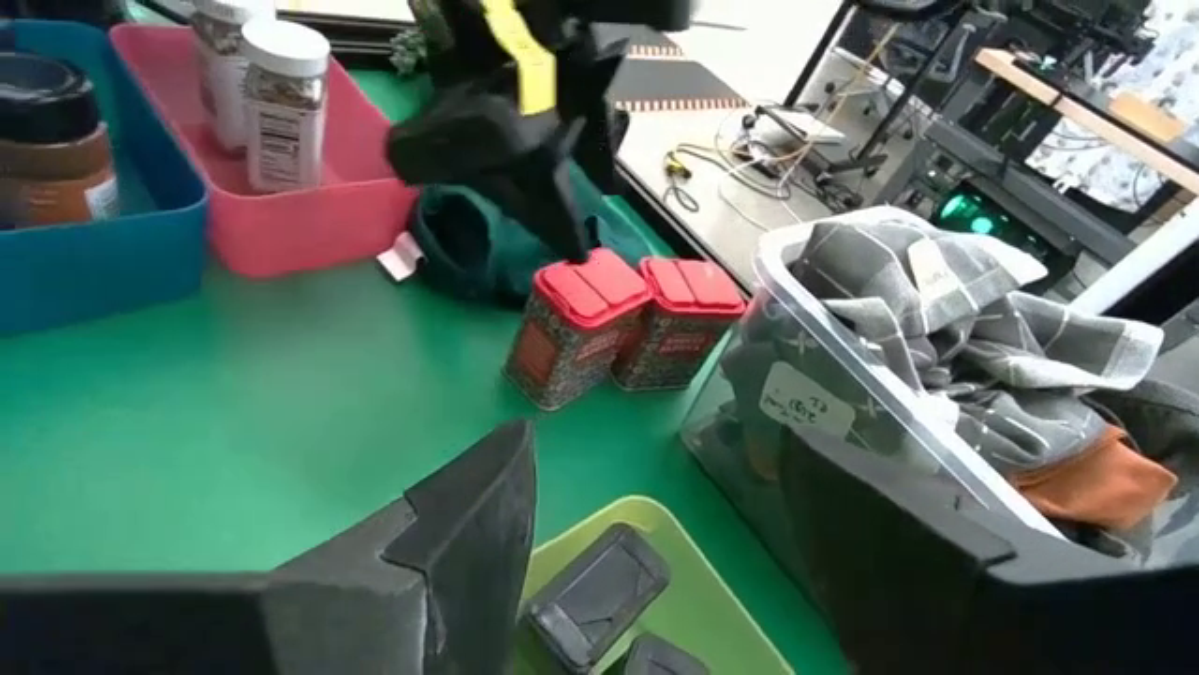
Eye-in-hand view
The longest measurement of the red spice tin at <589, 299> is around 10.1 cm.
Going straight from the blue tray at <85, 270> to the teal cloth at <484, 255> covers 19.9 cm.
